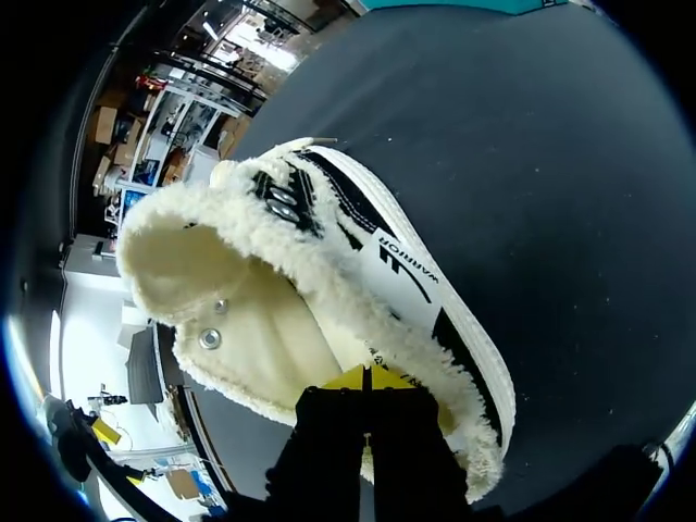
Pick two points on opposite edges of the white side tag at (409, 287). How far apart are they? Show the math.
Real size: about 3.4 cm
Edge pixels: (365, 245), (437, 314)
Size in pixels = sqrt((437 - 365)^2 + (314 - 245)^2) = 100 px
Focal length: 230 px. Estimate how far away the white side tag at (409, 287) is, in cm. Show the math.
Depth = focal length * real size / size in pixels = 230 * 3.4 / 100 = 7.8 cm
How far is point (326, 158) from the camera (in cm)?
13.1
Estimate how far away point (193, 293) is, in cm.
7.5
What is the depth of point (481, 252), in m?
0.106
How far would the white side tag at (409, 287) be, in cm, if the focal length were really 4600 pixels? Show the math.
Depth = focal length * real size / size in pixels = 4600 * 3.4 / 100 = 156.4 cm
